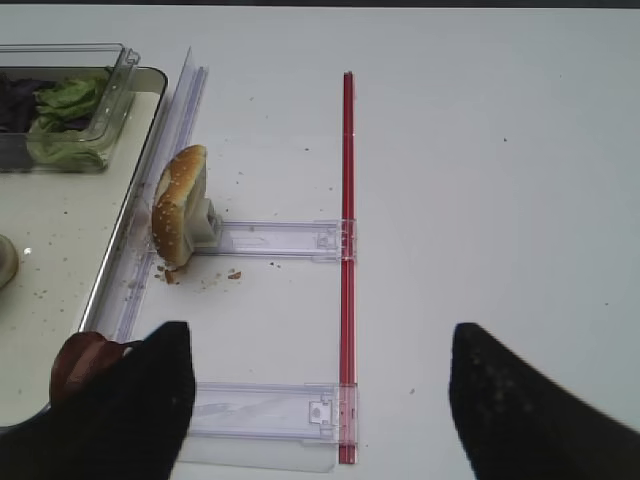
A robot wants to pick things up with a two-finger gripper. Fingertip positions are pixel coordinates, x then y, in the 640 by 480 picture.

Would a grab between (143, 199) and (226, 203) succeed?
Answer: Yes

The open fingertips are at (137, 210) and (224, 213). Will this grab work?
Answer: Yes

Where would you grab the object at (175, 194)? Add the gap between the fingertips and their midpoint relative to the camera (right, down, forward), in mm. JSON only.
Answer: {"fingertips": [[149, 199], [219, 205]], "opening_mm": 54, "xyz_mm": [-103, -17, 367]}

